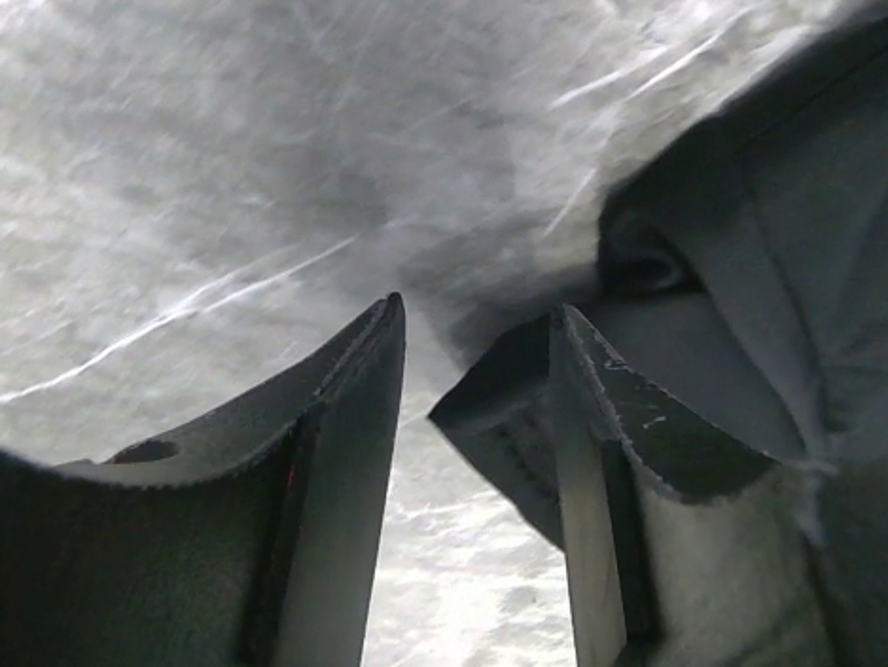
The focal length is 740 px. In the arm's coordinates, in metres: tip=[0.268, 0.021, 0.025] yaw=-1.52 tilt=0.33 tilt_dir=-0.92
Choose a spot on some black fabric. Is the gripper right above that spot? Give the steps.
Black fabric: at (858, 268)
Going straight down, the gripper lands at: (454, 256)
Offset right in the picture ≈ 0.082 m
Offset up in the picture ≈ 0.001 m
Picture right, in the arm's axes = (cos(yaw), sin(yaw)) = (cos(-1.52), sin(-1.52)) = (0.051, -0.999)
Picture up, in the arm's axes = (-sin(yaw), cos(yaw)) = (0.999, 0.051)
Move = offset right * picture right + offset up * picture up = 0.082 * (0.051, -0.999) + 0.001 * (0.999, 0.051) = (0.005, -0.082) m
Target = tip + move = (0.268, 0.021) + (0.005, -0.082) = (0.273, -0.061) m
Length of the move = sqrt(0.005^2 + (-0.082)^2) = 0.082 m
Lined up (within 0.02 m)? 0.082 >= 0.02, so no
